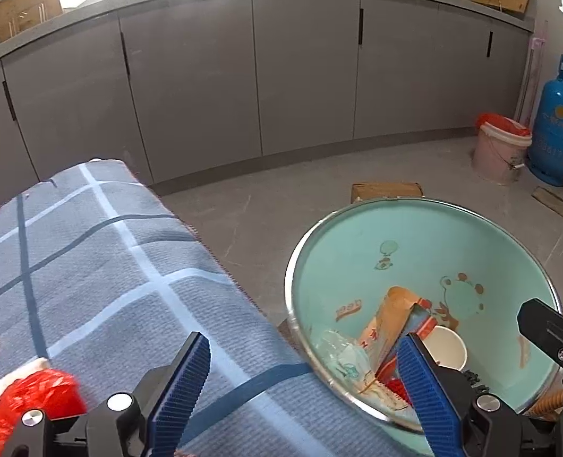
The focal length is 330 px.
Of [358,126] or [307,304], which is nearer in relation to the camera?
[307,304]

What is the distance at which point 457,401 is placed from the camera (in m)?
0.068

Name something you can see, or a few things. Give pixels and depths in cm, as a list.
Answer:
- mint green basin (408, 241): 31.5 cm
- paper cup (448, 347): 31.4 cm
- blue checked cloth (116, 278): 22.3 cm

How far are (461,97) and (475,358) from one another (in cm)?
154.9

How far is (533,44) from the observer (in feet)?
3.691

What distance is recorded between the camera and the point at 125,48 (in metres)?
0.830

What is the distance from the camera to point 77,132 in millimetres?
921

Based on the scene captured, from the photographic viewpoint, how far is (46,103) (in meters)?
0.812

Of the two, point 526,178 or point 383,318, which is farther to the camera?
point 526,178

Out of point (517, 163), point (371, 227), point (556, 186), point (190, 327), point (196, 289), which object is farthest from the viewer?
point (556, 186)

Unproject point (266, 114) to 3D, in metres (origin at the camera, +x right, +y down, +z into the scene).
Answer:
(-0.059, -0.421, 1.158)

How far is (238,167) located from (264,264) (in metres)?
0.482

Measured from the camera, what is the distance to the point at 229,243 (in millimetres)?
1019

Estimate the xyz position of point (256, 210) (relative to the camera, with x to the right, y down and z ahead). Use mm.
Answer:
(-87, -61, 1130)

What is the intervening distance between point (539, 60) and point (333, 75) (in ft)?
4.284

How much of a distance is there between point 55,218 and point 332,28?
1.095 m

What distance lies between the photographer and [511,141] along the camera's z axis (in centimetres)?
107.1

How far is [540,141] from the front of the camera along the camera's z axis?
118.6cm
